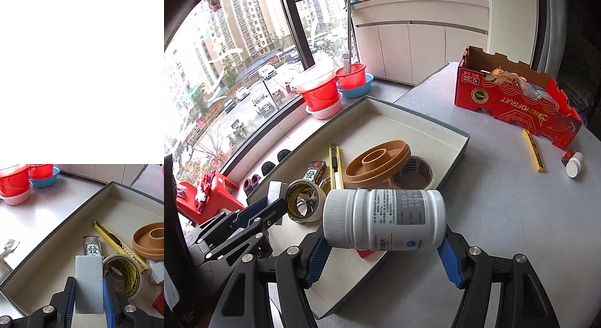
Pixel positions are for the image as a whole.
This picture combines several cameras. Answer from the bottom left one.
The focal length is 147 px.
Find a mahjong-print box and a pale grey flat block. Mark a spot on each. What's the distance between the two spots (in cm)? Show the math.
Mahjong-print box: at (93, 248), depth ~ 19.2 cm
Pale grey flat block: at (89, 284), depth ~ 11.7 cm
Gap across the image ~ 2.9 cm
Depth gap = 19.2 - 11.7 = 7.5 cm
Distance = sqrt(gap across the image**2 + depth gap**2) = sqrt(2.9**2 + 7.5**2) = 8.0 cm
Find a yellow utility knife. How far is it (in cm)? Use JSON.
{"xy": [115, 241], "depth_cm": 19.5}
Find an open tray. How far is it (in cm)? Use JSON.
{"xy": [49, 268], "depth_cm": 18.3}
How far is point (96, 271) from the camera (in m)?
0.121
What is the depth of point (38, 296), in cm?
15.8
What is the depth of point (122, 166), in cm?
110.7
